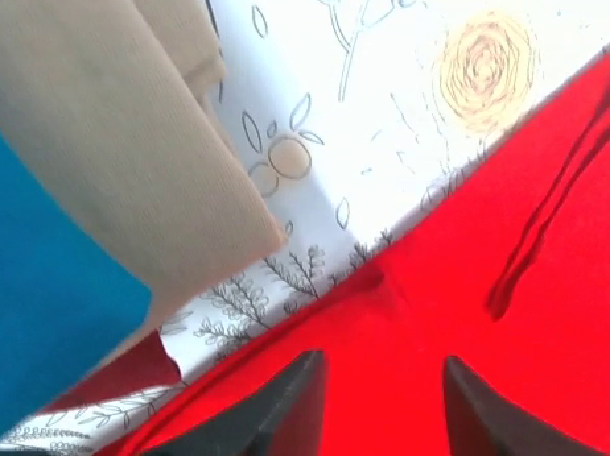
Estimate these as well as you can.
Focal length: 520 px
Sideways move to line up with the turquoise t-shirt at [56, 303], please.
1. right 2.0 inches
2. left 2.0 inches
2
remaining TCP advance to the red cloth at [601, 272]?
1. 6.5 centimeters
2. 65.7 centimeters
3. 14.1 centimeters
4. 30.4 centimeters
1
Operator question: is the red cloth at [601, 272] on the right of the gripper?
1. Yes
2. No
1
